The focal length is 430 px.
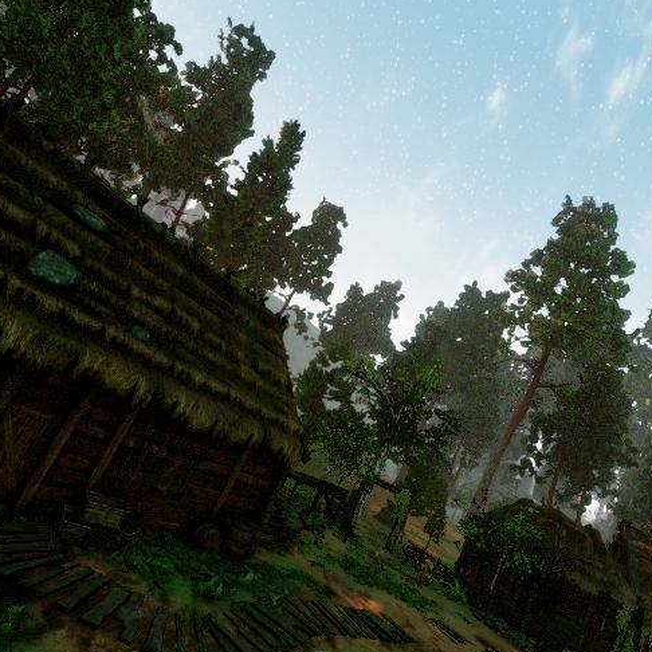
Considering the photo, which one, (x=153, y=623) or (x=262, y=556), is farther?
(x=262, y=556)

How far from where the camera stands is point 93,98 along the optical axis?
3067 cm

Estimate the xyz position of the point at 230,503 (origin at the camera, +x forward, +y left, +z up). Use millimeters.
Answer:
(13033, 2952, -5469)

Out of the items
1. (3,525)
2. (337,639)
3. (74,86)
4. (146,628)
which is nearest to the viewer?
(146,628)

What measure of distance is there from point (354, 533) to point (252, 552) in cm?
1375

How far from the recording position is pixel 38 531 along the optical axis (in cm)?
838

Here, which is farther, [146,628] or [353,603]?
[353,603]

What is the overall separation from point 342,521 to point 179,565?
14.6m

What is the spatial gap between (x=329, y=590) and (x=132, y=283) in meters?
11.1

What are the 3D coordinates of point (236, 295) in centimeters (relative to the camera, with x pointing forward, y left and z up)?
(1601, 333, 111)

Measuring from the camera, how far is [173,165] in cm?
4490

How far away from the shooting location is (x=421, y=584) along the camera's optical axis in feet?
67.7

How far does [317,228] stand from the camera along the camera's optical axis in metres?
63.5

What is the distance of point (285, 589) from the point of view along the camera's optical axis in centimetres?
1176

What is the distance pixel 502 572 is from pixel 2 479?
2221 cm

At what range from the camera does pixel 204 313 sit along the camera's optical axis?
1339cm

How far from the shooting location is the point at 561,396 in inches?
2416

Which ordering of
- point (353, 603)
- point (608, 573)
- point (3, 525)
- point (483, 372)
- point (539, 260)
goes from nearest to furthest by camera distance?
point (3, 525) → point (353, 603) → point (608, 573) → point (539, 260) → point (483, 372)

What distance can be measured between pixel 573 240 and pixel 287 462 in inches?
2480

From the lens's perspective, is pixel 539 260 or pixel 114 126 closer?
pixel 114 126

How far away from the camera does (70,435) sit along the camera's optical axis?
365 inches

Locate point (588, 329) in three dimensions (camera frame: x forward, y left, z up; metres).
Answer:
(56.71, -34.61, -0.49)

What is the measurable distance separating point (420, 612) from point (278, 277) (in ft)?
158
